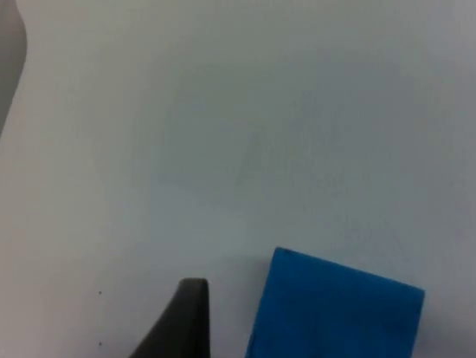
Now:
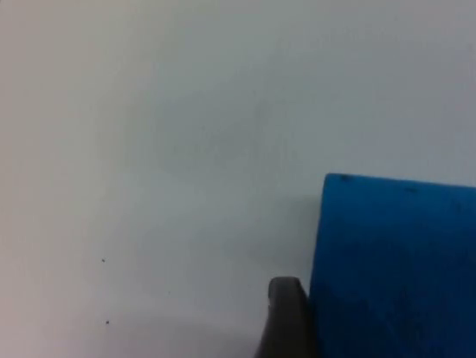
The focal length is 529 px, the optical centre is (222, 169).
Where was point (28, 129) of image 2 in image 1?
[42, 180]
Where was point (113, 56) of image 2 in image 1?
[123, 129]
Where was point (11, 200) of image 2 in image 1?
[20, 239]
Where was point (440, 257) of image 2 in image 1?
[365, 306]
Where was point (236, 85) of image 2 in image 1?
[223, 165]
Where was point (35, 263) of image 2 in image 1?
[38, 295]
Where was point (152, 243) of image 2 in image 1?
[145, 283]
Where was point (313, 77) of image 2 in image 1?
[283, 166]
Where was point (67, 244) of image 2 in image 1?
[69, 279]
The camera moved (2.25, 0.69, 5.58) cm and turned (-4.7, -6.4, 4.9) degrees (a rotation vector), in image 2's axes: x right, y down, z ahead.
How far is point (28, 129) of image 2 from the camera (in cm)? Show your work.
Match in image 1: (42, 180)
Lens distortion: small
Corrected for the turn = (42, 180) rotated by (4.7, 6.4, -4.9) degrees = (105, 149)
Shift in x = 105 - 28 = 77 px
Pixels from centre = 105 - 222 = -117 px
Depth = (focal length × move right - pixels from centre × move ahead) / shift = (529 × 2.25 - (-117) × 5.58) / 77 = (1190.25 - (-652.86)) / 77 = 1843.11 / 77 = 23.9 cm
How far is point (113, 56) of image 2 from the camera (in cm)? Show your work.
Match in image 1: (123, 129)
Lens distortion: small
Corrected for the turn = (123, 129) rotated by (4.7, 6.4, -4.9) degrees = (178, 92)
Shift in x = 178 - 113 = 65 px
Pixels from centre = 178 - 222 = -44 px
Depth = (focal length × move right - pixels from centre × move ahead) / shift = (529 × 2.25 - (-44) × 5.58) / 65 = (1190.25 - (-245.52)) / 65 = 1435.77 / 65 = 22.1 cm
